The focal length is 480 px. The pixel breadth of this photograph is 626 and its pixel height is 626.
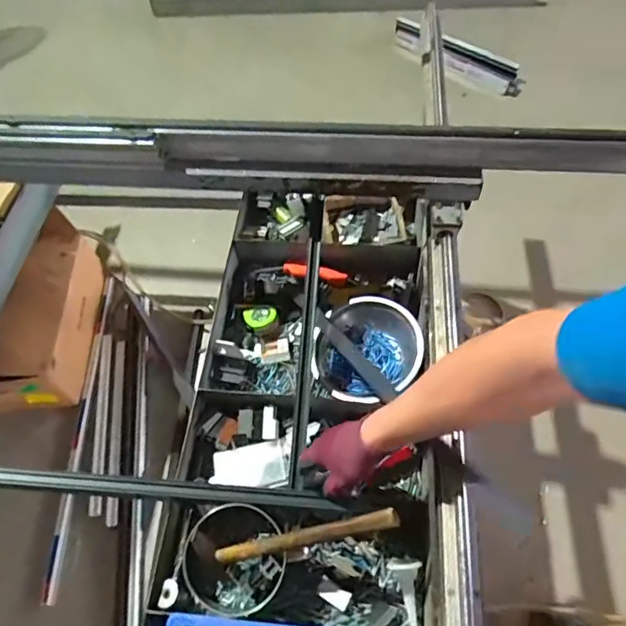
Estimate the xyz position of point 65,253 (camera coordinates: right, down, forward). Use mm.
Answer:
(-776, -187, 1511)

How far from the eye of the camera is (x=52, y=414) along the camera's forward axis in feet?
4.639

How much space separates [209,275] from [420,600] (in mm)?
1212

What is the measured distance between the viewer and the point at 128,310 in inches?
62.22

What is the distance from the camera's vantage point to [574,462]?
1250 millimetres

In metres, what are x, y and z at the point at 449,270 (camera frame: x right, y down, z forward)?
(0.227, -0.070, 0.801)

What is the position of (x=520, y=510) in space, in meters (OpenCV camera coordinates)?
(0.544, 0.518, 1.260)

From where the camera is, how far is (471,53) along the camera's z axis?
7.415ft

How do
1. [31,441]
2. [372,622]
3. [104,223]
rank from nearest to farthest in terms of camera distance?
[372,622], [31,441], [104,223]

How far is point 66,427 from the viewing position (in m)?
1.388

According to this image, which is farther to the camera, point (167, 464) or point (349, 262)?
point (167, 464)

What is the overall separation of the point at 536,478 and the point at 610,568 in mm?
245

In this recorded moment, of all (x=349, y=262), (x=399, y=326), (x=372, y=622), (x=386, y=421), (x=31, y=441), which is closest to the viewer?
(x=386, y=421)

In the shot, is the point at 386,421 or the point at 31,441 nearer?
the point at 386,421

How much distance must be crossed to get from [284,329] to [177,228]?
88.1 cm

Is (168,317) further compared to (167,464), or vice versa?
(168,317)

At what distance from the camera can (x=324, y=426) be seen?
858 mm

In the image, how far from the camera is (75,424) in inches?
54.86

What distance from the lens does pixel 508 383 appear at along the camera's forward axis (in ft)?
1.451

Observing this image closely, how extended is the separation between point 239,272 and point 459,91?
65.75 inches

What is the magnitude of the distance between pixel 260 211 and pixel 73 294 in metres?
0.724

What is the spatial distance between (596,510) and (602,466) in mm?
114

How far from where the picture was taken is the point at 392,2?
7.495ft
